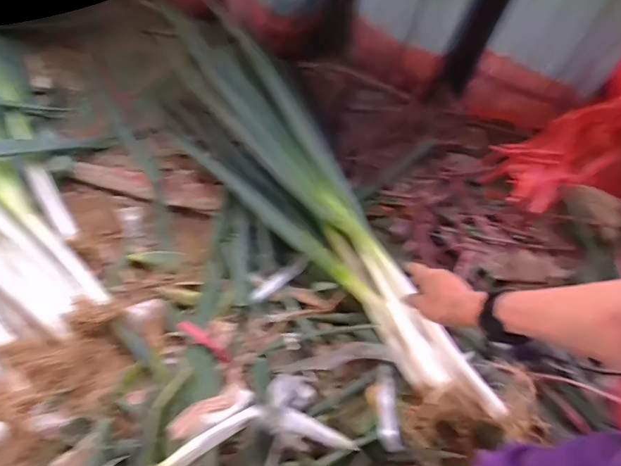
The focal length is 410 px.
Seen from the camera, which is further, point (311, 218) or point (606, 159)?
point (606, 159)

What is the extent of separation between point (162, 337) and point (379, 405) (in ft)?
1.270

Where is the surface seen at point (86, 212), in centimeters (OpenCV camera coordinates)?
(-44.5, -4.0, 81.9)

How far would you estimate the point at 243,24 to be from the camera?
1.051 metres

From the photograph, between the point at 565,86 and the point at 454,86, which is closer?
the point at 565,86

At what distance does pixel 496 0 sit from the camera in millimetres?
804

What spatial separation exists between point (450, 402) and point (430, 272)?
225 mm

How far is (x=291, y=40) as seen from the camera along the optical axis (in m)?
1.035

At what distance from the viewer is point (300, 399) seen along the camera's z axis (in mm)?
676

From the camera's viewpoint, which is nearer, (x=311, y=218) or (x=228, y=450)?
(x=228, y=450)

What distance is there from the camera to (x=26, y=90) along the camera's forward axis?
37.25 inches

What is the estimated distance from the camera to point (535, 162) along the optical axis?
2.926 ft

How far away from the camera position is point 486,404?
2.052ft

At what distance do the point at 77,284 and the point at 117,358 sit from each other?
0.150m

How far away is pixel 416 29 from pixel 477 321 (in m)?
0.676

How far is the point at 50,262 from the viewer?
737 mm

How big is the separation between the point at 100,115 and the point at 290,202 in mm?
532

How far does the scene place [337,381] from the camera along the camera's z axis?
68.6cm

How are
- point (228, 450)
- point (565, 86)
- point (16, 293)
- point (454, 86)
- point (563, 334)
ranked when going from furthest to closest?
point (454, 86)
point (565, 86)
point (16, 293)
point (228, 450)
point (563, 334)

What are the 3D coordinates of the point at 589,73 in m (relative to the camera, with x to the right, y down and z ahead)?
(0.580, -0.331, 0.832)

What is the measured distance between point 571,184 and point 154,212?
874 millimetres

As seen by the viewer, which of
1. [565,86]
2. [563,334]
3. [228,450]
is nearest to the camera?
[563,334]

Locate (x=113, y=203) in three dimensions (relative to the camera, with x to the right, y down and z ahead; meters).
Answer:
(-0.406, -0.060, 0.851)
